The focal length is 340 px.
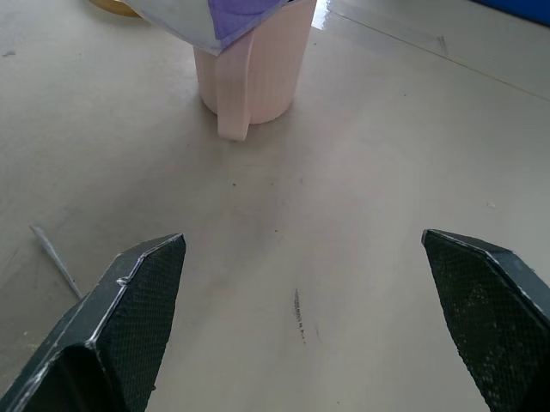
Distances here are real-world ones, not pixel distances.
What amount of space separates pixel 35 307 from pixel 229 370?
9.7cm

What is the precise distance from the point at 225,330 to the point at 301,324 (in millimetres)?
36

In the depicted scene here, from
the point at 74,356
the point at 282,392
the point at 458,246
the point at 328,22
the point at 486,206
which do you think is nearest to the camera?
the point at 74,356

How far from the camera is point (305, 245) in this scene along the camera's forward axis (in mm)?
185

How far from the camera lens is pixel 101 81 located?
240 millimetres

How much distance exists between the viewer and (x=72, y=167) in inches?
8.00

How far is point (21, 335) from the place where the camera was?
0.153 meters

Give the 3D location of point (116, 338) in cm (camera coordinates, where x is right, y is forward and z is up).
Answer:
(-2.9, 6.2, -2.5)

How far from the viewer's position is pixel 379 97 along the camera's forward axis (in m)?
0.252

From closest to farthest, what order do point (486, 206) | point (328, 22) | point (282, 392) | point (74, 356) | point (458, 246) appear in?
point (74, 356), point (458, 246), point (282, 392), point (486, 206), point (328, 22)

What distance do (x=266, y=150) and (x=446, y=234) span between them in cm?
14.2

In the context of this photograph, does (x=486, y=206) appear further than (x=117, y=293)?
Yes

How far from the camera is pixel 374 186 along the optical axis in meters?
0.207

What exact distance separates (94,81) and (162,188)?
4.26 inches

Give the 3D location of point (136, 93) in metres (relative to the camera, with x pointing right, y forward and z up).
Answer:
(-0.094, 0.236, 0.078)

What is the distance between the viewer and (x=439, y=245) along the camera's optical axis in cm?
9.2

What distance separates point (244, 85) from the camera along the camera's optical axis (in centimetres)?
16.9

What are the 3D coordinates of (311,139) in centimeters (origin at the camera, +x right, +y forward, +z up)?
(2.7, 22.3, 4.4)

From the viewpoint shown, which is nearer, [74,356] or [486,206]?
[74,356]

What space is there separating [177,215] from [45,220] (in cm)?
7.1

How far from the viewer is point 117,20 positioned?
0.275 metres

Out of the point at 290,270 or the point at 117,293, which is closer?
the point at 117,293

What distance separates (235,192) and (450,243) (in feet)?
0.434
